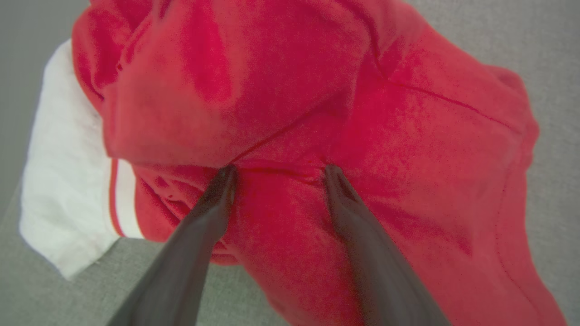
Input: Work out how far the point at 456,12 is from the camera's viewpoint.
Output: 12.8cm
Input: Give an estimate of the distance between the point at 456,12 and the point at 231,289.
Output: 20.4cm
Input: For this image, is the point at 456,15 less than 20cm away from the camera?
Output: yes
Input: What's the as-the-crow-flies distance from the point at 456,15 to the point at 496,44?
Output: 2.9cm
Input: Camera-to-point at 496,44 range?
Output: 12.4cm
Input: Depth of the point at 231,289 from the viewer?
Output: 11.3cm
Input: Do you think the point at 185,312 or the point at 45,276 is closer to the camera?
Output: the point at 185,312
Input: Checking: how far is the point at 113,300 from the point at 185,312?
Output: 10.4cm
